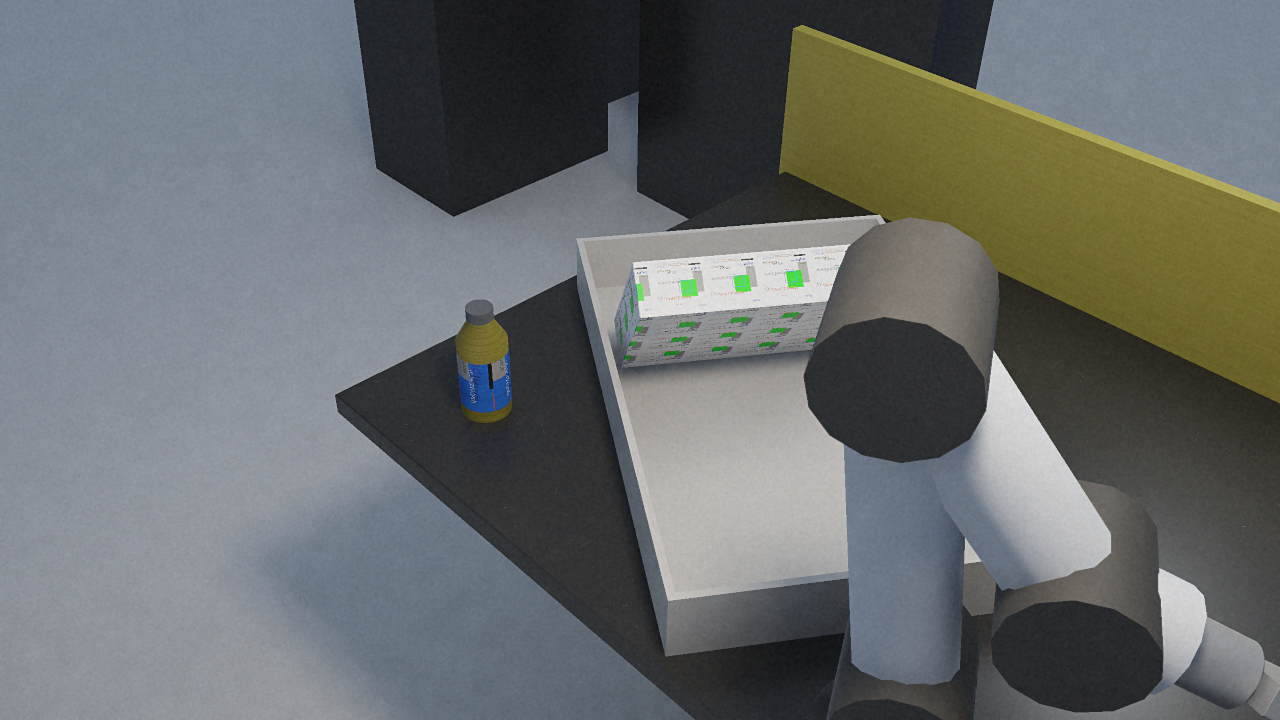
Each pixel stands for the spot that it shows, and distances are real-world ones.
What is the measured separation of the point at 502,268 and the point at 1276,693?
2.253m

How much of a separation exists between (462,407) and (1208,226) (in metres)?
0.869

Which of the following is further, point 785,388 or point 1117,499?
point 785,388

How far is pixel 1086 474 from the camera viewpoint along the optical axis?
4.175ft

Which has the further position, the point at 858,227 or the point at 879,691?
the point at 858,227

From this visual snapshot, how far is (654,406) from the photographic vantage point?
1.347 meters

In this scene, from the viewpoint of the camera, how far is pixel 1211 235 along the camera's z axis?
1350 millimetres

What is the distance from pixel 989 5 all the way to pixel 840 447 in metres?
1.426

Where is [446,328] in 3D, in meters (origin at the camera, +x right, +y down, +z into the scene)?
(-0.433, -0.071, 2.659)

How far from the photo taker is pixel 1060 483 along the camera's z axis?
0.754 meters

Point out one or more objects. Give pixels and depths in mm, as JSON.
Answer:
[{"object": "bottle", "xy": [483, 365], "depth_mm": 1276}]

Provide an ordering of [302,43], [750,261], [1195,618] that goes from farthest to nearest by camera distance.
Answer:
[302,43], [750,261], [1195,618]

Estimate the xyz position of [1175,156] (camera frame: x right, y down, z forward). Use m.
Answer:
(1.520, -0.577, 3.371)

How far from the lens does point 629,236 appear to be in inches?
59.06

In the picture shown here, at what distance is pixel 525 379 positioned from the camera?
138.7cm

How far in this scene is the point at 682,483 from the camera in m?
1.247

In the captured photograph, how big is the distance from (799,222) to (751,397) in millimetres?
290

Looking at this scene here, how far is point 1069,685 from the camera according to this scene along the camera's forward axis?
789 mm
